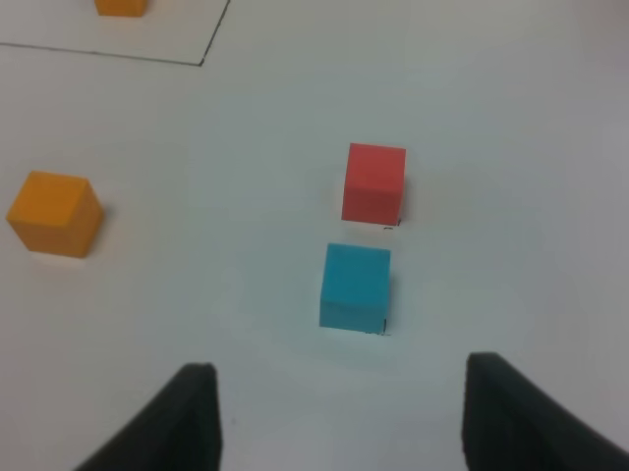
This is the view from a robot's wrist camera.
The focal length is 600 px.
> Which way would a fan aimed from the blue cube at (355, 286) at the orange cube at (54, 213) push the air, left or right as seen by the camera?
Left.
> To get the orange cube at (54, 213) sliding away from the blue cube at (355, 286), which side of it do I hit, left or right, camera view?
Right.
